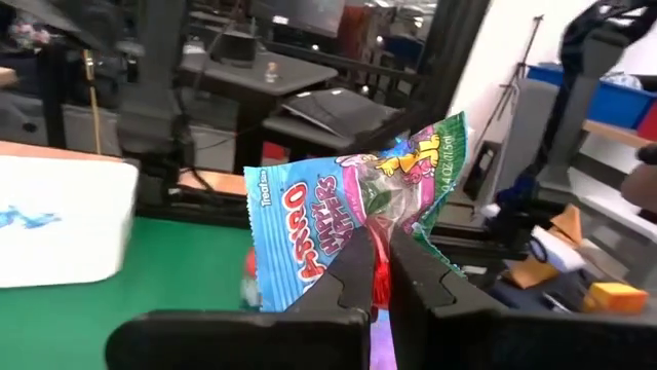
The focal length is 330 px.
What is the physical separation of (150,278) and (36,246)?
12.9 centimetres

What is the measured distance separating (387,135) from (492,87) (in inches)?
113.37

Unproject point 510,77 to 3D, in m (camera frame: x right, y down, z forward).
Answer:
(1.523, -0.942, 2.800)

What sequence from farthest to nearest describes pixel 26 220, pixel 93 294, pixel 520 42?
pixel 520 42 > pixel 26 220 > pixel 93 294

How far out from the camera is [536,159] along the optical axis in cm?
54.6

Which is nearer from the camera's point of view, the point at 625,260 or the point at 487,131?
the point at 625,260

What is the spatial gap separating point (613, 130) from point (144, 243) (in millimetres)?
1894

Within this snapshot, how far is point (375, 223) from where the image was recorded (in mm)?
106

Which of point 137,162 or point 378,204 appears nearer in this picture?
point 378,204

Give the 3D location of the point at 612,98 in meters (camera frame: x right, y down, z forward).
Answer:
(1.343, -0.432, 1.571)

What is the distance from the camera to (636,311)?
0.940 meters

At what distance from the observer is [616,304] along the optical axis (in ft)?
3.030

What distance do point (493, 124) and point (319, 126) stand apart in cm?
260.5

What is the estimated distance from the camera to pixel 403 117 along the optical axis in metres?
0.446

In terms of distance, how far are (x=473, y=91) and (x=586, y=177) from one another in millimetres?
1469

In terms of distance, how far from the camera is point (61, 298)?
32.8cm

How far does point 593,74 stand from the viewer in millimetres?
489

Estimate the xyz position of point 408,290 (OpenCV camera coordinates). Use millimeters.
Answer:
(16, 21, 69)

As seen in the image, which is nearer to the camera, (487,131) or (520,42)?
(520,42)

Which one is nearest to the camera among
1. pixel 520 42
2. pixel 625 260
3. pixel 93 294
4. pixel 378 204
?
pixel 378 204

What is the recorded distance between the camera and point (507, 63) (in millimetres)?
2775

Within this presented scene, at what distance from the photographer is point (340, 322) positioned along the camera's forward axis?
3.4 centimetres

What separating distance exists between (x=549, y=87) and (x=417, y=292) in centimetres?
105.5
